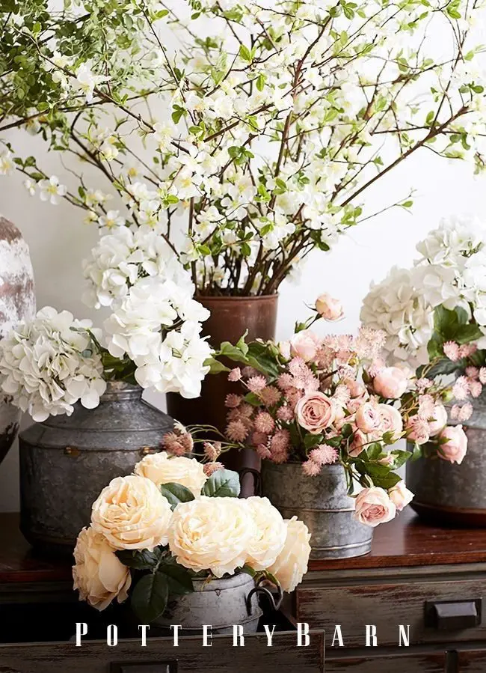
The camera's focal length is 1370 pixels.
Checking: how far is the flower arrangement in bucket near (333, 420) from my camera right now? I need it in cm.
Close to 197.2 cm.
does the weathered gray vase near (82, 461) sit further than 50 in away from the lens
Yes
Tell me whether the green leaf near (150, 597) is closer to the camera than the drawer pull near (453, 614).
Yes
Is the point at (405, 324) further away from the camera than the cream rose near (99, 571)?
Yes
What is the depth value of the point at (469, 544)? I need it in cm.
Depth: 213.5 cm.
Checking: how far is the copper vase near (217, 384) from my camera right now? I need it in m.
It's 2.271 m away.
